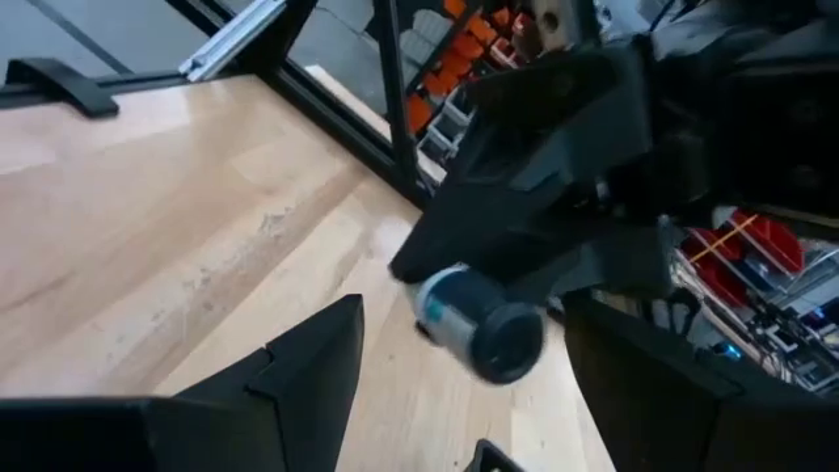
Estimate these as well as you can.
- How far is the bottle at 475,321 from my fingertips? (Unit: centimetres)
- 2.5 centimetres
